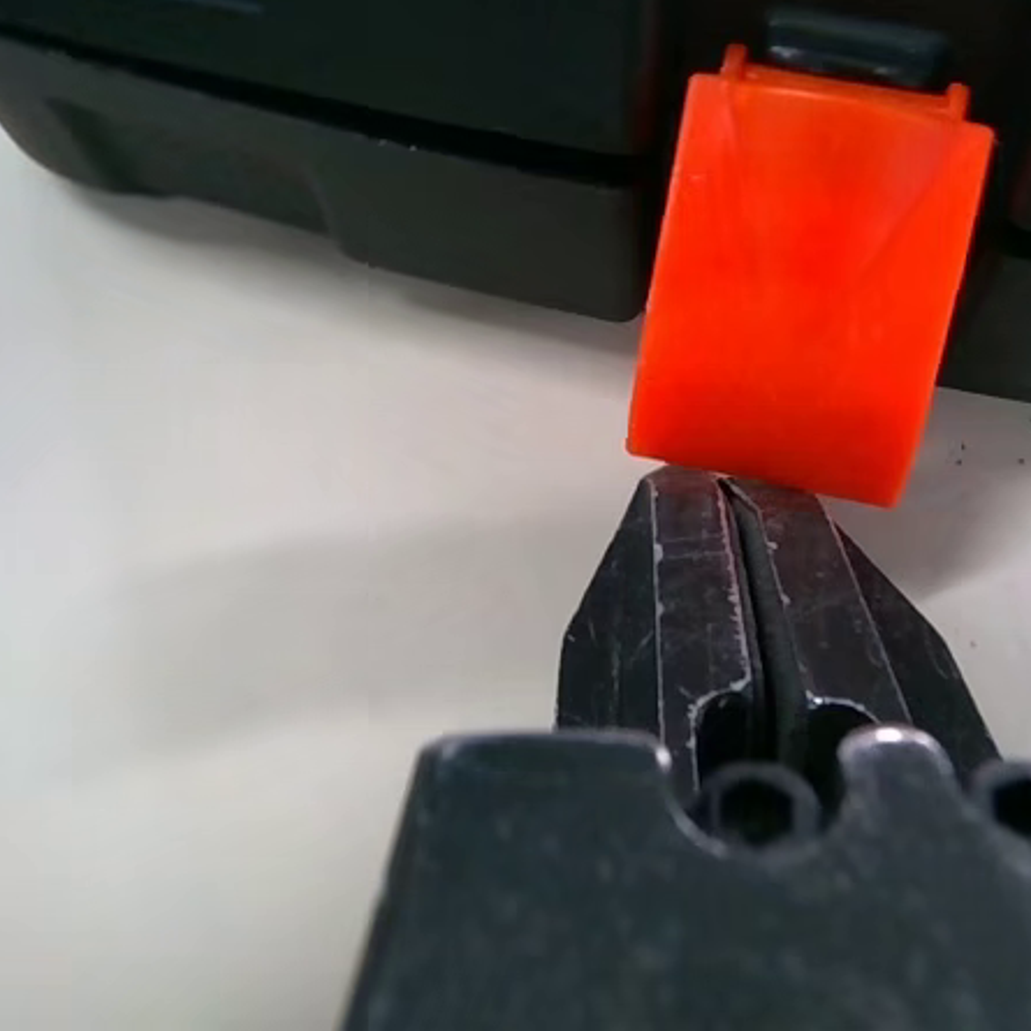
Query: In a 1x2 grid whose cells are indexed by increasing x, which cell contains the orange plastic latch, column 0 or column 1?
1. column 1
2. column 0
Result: 1
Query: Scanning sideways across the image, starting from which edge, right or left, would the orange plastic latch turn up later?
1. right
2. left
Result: 2
